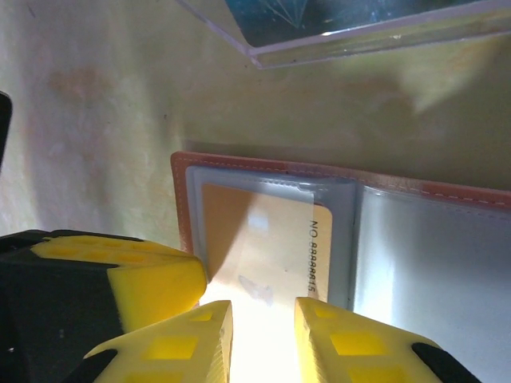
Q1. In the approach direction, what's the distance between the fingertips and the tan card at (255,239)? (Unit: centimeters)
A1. approximately 2.4 centimeters

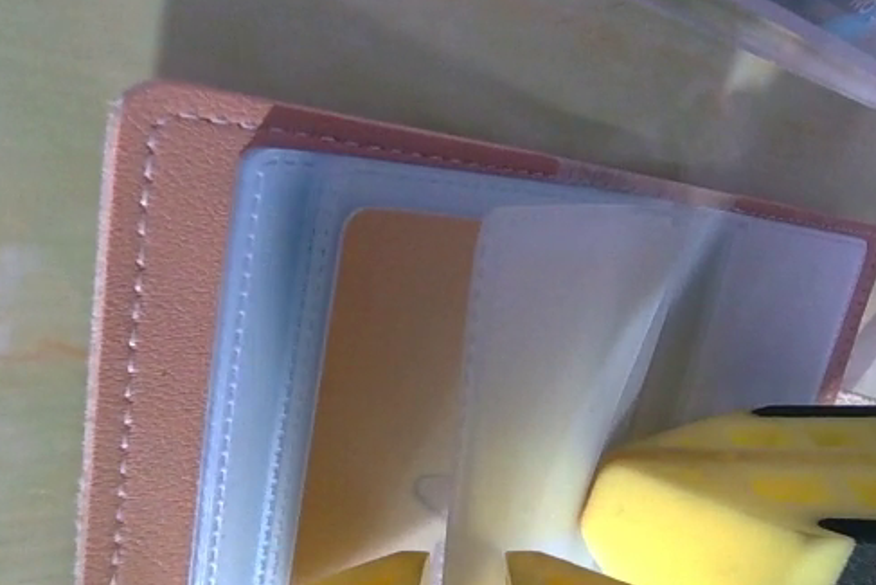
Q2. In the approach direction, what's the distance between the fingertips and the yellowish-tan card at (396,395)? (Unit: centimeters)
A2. approximately 1.0 centimeters

